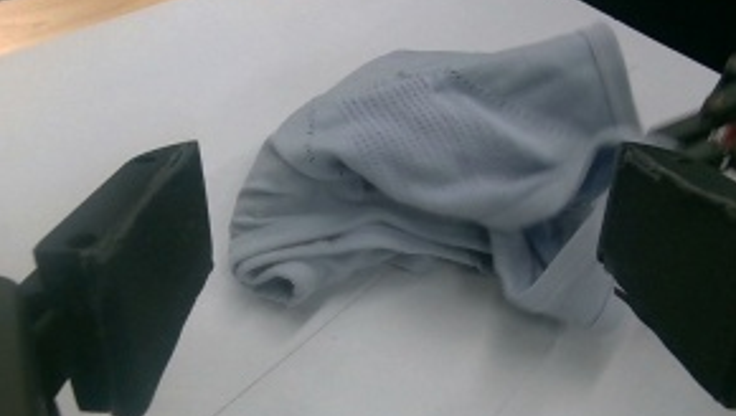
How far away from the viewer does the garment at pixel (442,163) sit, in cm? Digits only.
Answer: 27.7
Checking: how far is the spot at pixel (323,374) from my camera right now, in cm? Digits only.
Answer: 26.8
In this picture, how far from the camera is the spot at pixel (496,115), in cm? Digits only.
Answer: 28.0
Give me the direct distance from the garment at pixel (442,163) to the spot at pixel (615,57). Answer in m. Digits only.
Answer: 0.098
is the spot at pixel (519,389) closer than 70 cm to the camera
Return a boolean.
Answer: True
